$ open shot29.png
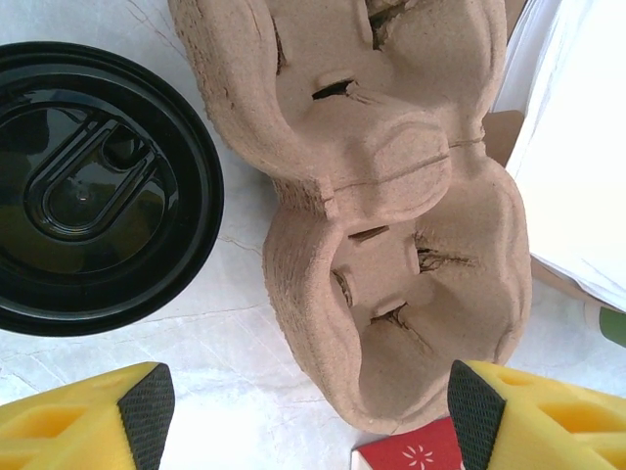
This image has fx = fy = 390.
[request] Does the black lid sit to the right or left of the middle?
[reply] left
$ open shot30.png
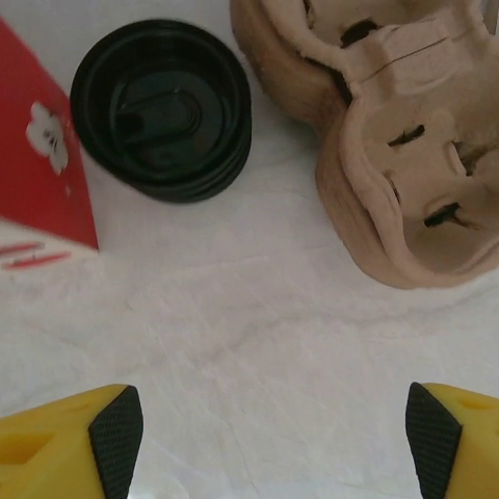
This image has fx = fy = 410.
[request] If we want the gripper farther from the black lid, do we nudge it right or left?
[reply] right
